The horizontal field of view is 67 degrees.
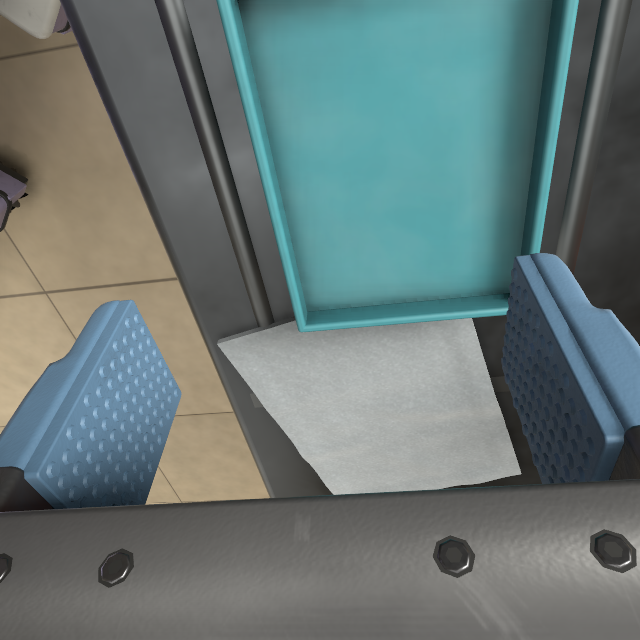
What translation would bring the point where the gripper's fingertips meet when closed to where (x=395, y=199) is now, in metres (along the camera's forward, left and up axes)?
(0.090, -0.033, 0.059)

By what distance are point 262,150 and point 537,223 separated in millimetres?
122

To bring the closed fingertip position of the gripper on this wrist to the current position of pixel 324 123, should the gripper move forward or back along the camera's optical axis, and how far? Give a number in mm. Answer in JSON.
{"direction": "forward", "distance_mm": 70}

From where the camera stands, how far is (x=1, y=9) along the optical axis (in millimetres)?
713

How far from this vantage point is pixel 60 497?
0.300 feet

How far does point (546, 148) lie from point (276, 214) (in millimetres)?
113

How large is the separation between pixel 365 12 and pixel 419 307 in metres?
0.136

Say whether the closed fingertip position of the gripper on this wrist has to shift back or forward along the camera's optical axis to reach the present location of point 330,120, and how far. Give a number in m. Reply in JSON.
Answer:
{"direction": "forward", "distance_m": 0.069}

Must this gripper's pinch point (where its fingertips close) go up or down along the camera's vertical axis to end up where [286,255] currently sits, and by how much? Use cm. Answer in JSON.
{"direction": "up", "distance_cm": 3.4}

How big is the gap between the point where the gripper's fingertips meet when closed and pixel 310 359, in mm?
197

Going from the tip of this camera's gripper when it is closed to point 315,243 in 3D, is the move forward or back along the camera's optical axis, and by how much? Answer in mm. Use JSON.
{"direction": "forward", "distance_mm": 108}

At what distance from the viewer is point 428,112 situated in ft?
0.645

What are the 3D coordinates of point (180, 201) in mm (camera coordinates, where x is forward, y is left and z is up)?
(260, 75, 64)

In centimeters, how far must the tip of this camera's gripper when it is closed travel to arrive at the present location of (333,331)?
17.9

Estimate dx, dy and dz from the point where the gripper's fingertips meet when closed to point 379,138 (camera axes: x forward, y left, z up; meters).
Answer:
(0.073, -0.024, 0.081)

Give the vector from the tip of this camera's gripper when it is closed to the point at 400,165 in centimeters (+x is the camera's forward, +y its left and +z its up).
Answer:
(8.0, -3.4, 7.1)

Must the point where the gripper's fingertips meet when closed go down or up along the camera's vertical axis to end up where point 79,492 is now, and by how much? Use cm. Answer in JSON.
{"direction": "down", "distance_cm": 3.1}

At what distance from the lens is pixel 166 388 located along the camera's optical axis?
0.451ft

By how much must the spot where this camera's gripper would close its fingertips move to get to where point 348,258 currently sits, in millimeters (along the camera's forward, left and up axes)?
(112, -13, 35)

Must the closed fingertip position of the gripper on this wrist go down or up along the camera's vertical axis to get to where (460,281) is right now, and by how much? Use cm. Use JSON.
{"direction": "up", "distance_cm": 2.4}
